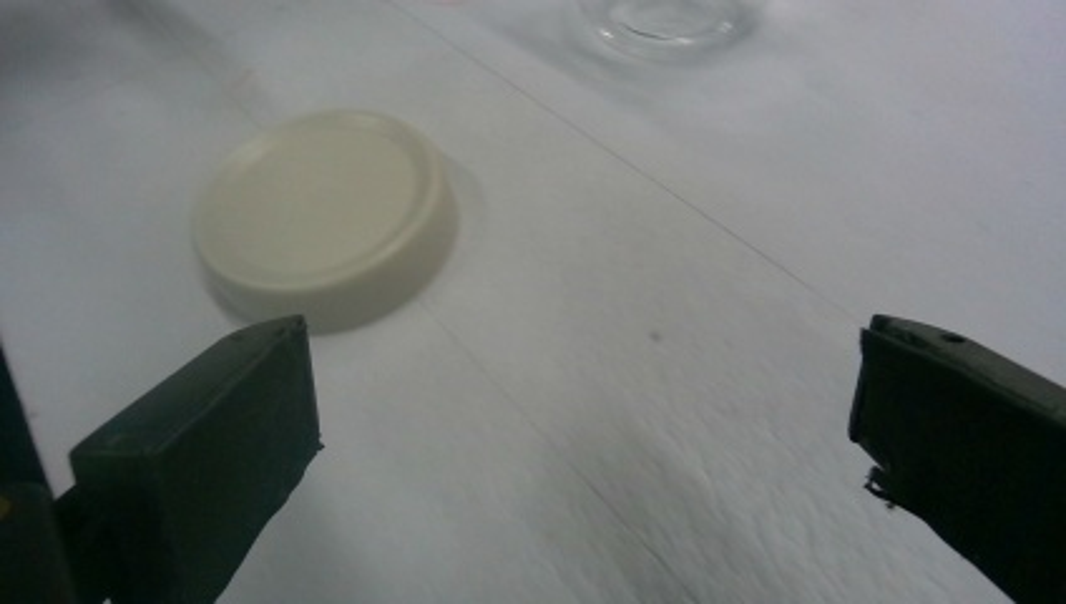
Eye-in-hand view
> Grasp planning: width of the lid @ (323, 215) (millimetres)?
Close to 76 mm.
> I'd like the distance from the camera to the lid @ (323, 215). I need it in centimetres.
About 17.1 cm from the camera.
